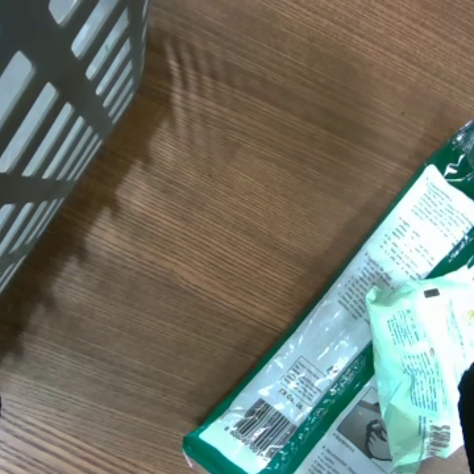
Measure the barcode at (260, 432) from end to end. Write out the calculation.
Physical size ≈ 3.0 cm
Edges: (249, 447), (277, 413)
Apparent size = sqrt((277 - 249)^2 + (447 - 413)^2) = 44 px
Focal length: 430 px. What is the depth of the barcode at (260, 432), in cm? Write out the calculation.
Depth = focal length * physical size / apparent size = 430 * 3.0 / 44 = 29.3 cm
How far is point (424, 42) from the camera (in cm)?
30.2
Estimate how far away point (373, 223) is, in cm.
30.0
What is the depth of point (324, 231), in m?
0.296
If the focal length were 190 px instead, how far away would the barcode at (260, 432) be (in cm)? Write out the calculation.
Depth = focal length * physical size / apparent size = 190 * 3.0 / 44 = 13.0 cm
